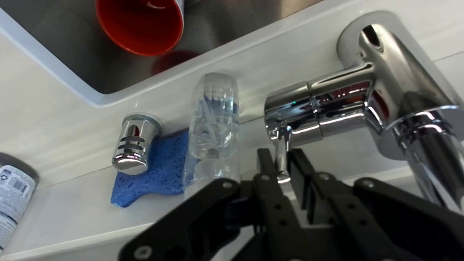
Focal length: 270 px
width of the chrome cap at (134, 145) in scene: 1.4 inches
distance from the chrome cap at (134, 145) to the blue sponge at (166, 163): 1.5 inches
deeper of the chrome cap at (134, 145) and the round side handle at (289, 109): the chrome cap
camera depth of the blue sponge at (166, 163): 11.4 inches
